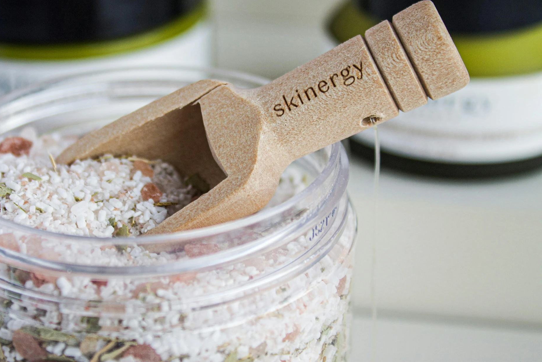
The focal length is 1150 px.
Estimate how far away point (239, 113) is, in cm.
20.6
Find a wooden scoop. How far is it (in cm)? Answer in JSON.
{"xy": [283, 114], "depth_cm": 20.2}
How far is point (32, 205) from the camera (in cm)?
19.9
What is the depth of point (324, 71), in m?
0.198
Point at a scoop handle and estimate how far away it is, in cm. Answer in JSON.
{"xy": [363, 81], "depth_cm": 19.4}
